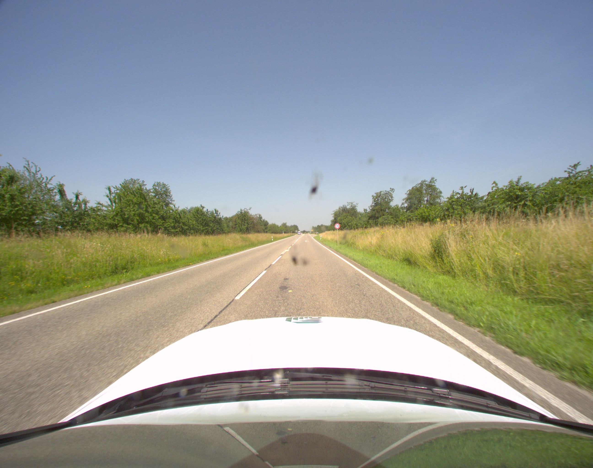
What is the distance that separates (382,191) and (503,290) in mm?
48961

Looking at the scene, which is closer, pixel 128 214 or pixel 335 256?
pixel 335 256

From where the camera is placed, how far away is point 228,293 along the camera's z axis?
592cm

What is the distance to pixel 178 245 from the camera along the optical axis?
53.1ft

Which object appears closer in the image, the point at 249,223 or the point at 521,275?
the point at 521,275

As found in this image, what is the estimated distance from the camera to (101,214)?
72.3 ft

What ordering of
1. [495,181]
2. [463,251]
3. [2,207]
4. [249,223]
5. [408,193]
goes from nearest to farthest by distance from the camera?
[463,251]
[2,207]
[495,181]
[408,193]
[249,223]

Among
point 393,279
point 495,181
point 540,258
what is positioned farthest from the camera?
point 495,181

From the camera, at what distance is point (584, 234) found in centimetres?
454

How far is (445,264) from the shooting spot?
7.43 meters

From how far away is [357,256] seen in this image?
41.6 ft

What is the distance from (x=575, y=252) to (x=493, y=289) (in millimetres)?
1554

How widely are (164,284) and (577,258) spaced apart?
10013 mm

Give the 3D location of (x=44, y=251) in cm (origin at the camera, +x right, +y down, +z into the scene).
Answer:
(-928, 68, 805)

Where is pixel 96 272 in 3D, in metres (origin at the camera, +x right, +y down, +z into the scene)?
(-7.84, 1.50, 8.53)

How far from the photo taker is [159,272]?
9289 millimetres

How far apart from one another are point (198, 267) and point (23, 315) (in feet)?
20.8

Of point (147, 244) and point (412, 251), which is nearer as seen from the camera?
point (412, 251)

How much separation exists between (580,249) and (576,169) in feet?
149

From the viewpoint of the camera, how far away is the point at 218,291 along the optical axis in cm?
599

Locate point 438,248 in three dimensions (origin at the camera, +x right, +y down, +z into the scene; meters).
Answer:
(5.00, 0.56, 8.05)

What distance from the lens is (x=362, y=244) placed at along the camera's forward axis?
18.3 metres

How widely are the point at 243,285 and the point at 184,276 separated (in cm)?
321
